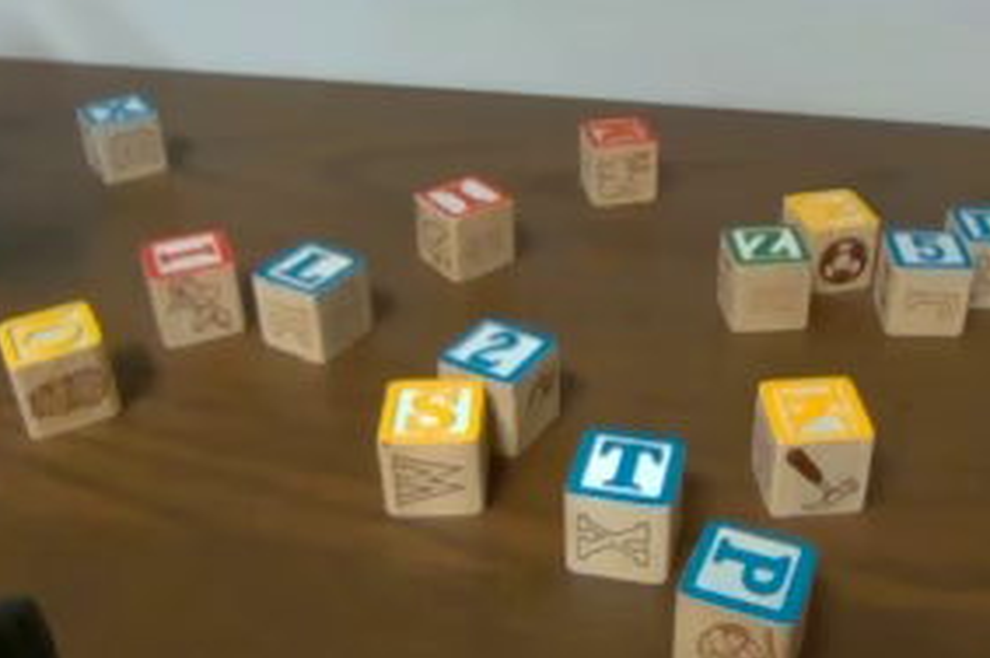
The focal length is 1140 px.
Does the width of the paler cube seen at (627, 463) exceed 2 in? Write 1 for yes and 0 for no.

0

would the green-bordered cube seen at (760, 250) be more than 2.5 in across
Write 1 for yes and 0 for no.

0

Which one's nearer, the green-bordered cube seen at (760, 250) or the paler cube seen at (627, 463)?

the paler cube

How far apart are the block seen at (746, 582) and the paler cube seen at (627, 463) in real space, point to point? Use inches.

2 in

